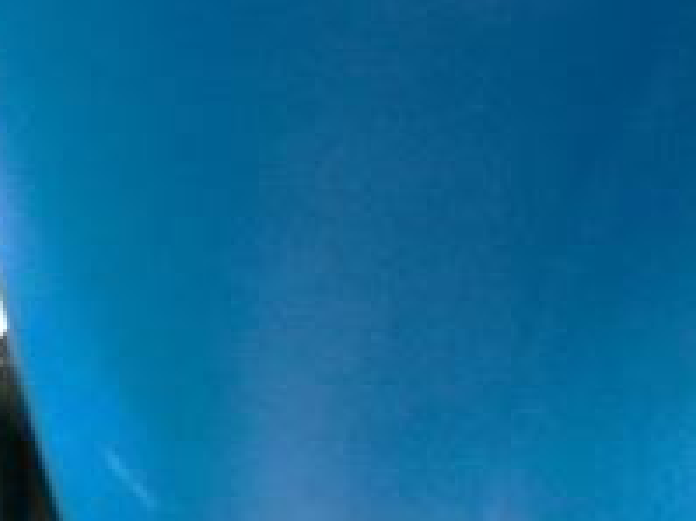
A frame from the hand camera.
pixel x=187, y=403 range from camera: 5.5 cm.
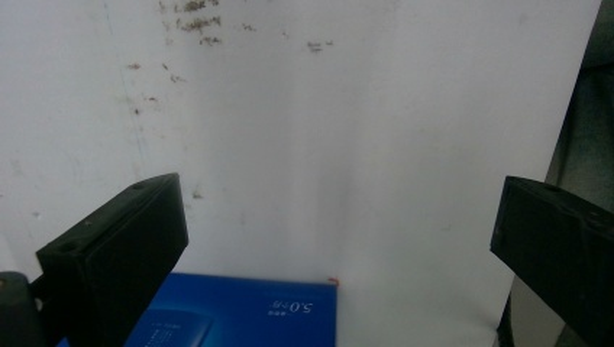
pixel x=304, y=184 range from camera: 23.9 cm.
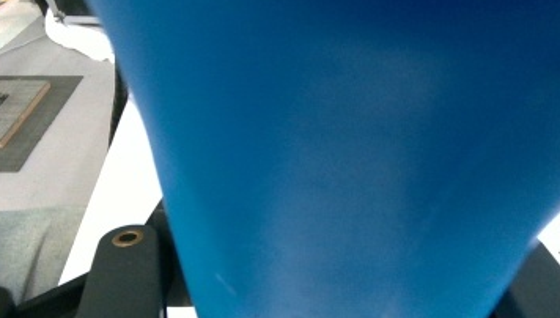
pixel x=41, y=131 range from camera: 123.1 cm.
